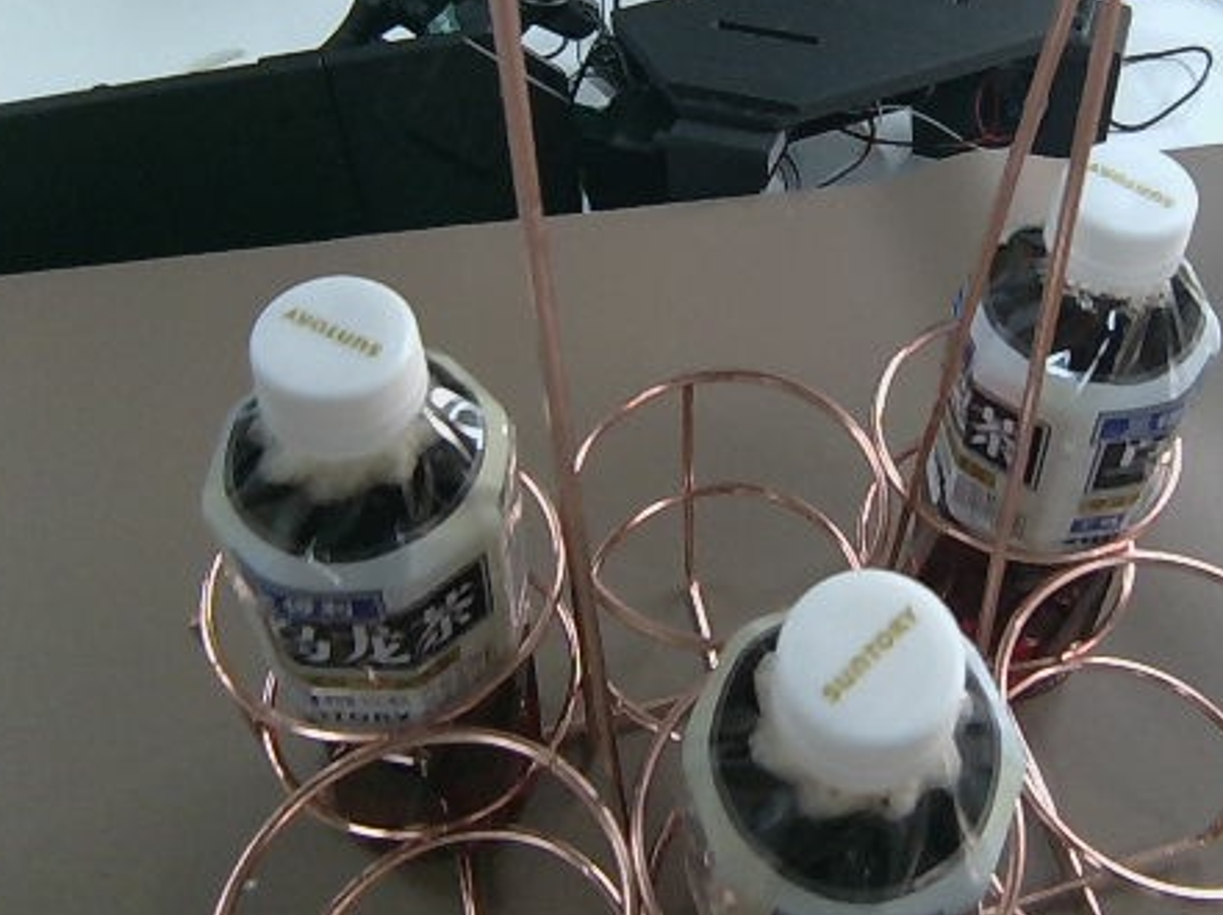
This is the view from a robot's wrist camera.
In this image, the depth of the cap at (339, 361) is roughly 239 mm.
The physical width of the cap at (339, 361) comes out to 30 mm.
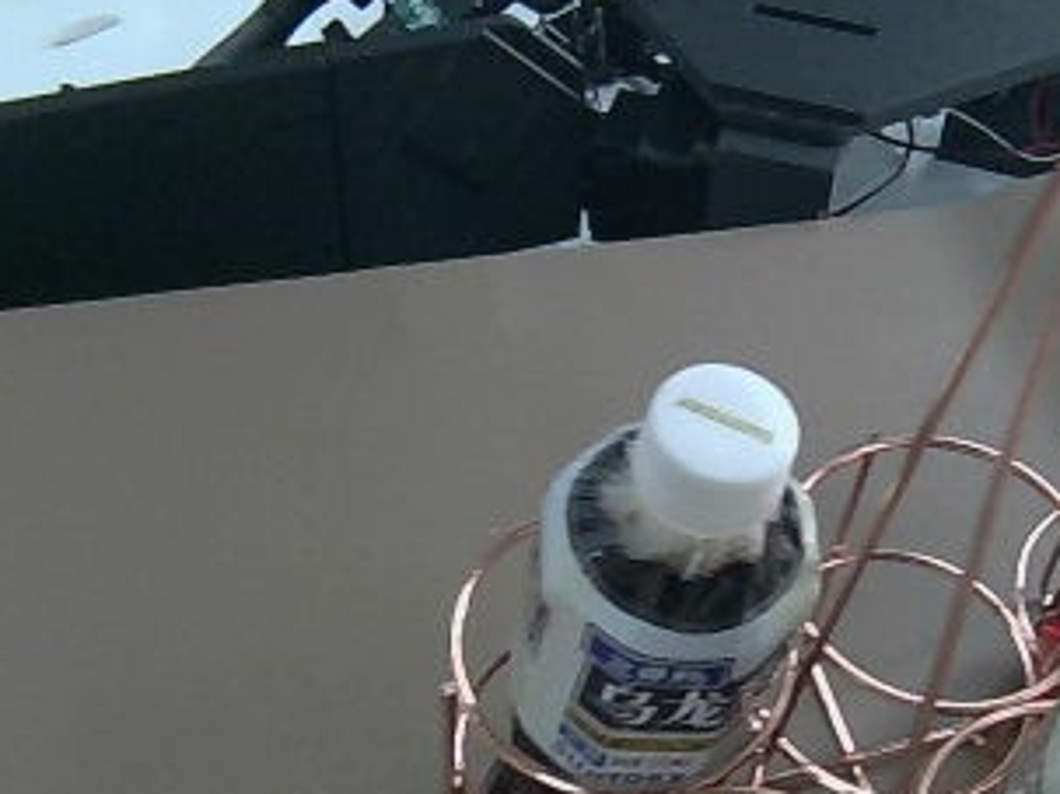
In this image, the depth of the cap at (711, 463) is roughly 338 mm.
